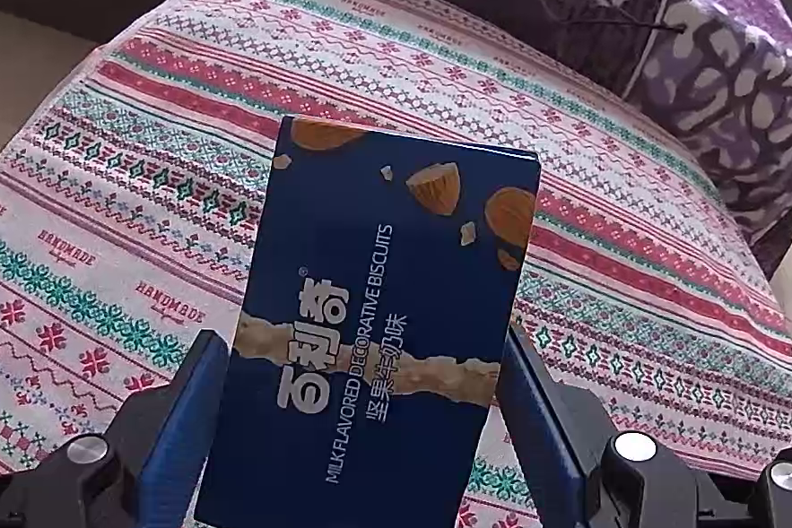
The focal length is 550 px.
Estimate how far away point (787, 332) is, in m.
0.358
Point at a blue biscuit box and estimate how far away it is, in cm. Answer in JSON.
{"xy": [373, 347], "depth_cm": 10.4}
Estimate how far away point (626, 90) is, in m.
0.507
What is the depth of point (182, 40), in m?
0.395
